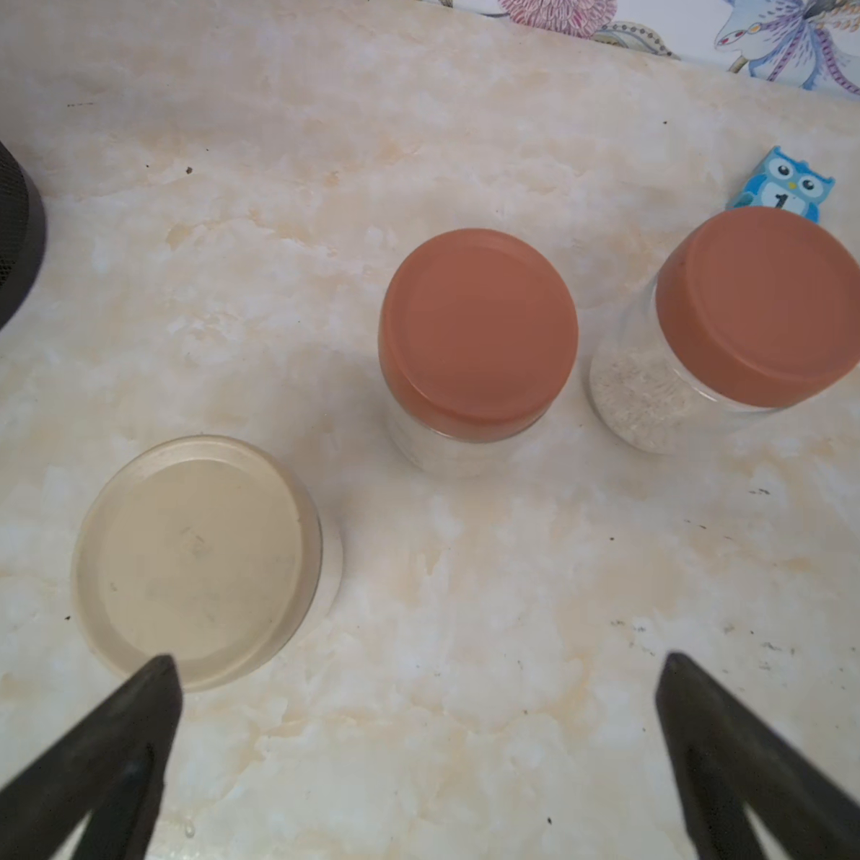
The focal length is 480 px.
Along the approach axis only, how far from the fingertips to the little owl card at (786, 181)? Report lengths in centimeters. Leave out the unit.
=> 32.2
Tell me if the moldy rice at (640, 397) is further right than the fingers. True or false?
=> True.
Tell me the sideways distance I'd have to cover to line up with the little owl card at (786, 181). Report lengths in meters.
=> right by 0.263
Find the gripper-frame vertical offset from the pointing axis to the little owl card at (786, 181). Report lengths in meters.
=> up by 0.073
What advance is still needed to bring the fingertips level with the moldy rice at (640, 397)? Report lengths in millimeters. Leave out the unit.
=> 168
